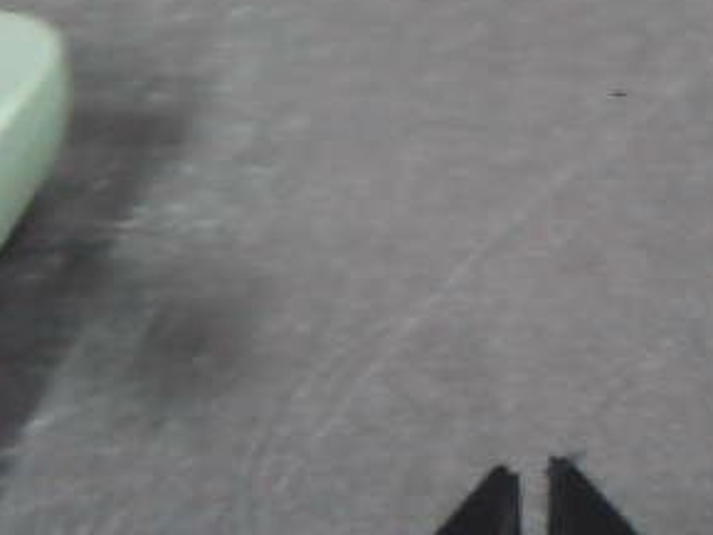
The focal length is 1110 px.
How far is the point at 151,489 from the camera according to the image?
0.289 meters

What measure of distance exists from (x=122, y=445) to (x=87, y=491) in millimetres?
16

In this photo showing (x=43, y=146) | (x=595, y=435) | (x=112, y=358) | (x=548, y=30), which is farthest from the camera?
(x=548, y=30)

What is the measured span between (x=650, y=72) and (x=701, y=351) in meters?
0.182

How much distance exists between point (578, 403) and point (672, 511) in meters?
0.044

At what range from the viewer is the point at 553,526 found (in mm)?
108

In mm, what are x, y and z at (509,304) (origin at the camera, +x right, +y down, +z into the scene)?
(46, 11, 335)

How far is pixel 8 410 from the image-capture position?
320 mm

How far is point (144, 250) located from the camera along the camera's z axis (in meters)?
0.377

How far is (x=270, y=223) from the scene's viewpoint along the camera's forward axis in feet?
1.263

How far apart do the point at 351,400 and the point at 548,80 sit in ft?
0.672

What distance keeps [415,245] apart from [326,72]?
0.138 m

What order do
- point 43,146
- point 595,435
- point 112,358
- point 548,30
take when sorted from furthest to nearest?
point 548,30, point 43,146, point 112,358, point 595,435

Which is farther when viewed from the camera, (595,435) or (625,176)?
(625,176)

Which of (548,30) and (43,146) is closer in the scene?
(43,146)

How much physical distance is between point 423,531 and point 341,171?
17.4 cm

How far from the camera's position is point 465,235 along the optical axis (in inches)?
14.46

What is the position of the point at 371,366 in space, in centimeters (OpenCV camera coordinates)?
(0.4, 2.8, 31.9)

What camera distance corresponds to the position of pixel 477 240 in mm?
365

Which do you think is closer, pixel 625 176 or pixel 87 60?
pixel 625 176

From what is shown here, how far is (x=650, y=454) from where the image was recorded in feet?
0.915

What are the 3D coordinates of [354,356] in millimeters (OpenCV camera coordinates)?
(-1, 25, 323)

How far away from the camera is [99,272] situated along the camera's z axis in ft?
1.214
